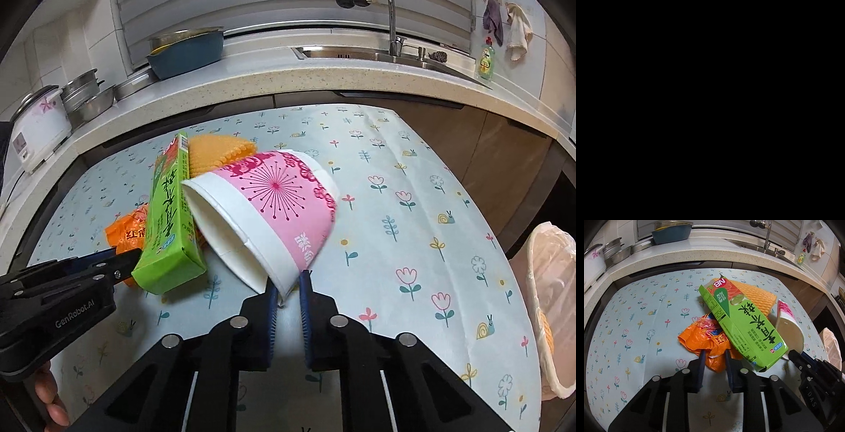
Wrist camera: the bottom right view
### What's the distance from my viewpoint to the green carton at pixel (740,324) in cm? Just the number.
12.3

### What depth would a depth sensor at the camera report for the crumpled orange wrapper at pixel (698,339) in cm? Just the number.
13.1

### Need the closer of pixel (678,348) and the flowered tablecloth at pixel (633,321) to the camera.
pixel (678,348)

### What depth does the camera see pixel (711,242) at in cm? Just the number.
36.5

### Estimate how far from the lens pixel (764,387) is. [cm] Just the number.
6.2

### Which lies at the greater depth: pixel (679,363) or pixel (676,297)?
pixel (676,297)

